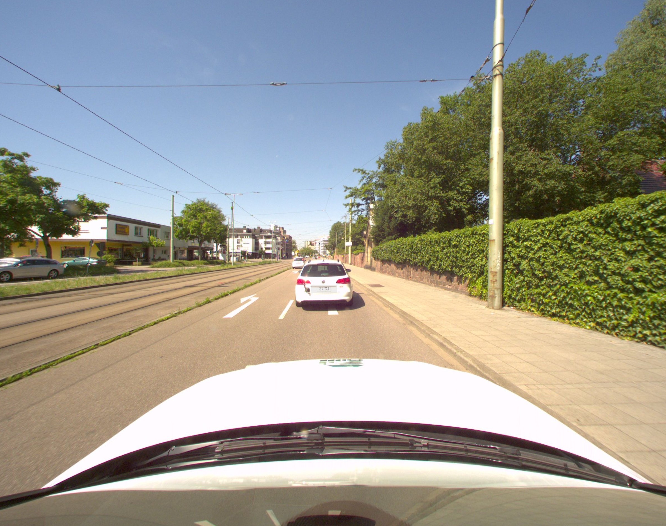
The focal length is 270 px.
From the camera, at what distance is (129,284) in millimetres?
14885

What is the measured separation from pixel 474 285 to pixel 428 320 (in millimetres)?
3130

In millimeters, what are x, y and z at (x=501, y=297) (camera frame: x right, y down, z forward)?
(4812, 959, 7670)

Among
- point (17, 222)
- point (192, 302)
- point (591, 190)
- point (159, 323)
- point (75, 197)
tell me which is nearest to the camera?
point (159, 323)

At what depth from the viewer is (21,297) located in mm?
9849

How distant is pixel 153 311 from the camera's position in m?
7.68

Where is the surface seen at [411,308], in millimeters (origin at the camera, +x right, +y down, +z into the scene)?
(2108, 1197, 7182)

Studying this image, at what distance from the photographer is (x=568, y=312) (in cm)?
549

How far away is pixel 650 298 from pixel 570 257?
57.8 inches

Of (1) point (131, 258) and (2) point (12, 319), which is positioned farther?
(1) point (131, 258)

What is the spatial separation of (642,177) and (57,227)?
1694 inches

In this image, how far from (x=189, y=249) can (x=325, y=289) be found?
220ft

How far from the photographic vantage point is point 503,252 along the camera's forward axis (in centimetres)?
732

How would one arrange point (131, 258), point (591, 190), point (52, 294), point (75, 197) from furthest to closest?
point (131, 258) → point (75, 197) → point (591, 190) → point (52, 294)

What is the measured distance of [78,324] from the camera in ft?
20.9

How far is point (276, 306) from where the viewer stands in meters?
8.62

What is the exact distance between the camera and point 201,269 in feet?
85.6

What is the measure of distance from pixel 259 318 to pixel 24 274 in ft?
69.4

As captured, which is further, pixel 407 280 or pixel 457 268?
pixel 407 280

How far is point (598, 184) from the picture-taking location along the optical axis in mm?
15936

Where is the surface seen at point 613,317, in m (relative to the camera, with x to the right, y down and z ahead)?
(4.88, 0.93, 4.64)

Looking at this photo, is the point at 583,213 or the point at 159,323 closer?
the point at 583,213

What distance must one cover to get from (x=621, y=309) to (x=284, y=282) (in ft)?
46.2
